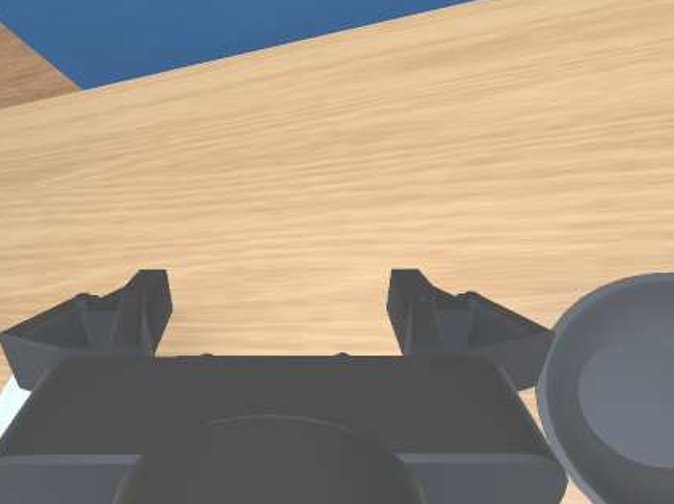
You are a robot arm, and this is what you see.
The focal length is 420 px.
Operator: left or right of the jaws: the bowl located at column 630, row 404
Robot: Right
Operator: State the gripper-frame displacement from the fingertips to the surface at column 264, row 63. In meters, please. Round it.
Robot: Left 0.01 m, up 0.06 m, forward 0.17 m
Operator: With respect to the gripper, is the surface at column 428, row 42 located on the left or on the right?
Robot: Right
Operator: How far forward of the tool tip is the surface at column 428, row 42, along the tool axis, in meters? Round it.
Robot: 0.14 m
